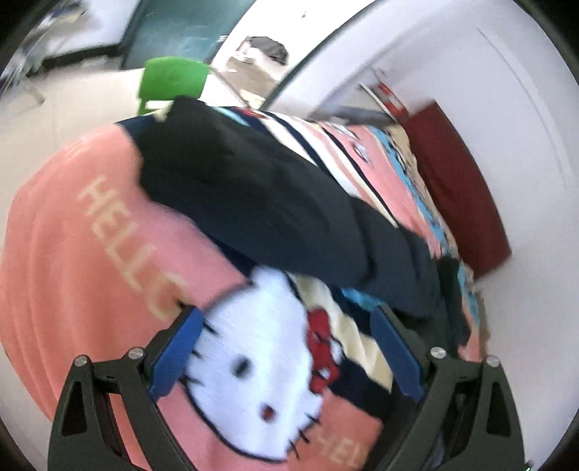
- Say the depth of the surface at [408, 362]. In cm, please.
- About 6.5 centimeters.
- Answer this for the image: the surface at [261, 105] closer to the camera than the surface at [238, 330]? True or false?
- False.
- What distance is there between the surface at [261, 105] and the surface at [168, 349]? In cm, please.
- About 150.9 centimeters.
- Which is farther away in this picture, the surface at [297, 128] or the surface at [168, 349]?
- The surface at [297, 128].
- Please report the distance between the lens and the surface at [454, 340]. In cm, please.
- About 43.9 centimeters.
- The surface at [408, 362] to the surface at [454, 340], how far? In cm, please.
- About 60.0 centimeters.
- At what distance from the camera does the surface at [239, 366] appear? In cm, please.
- About 11.8 centimeters.
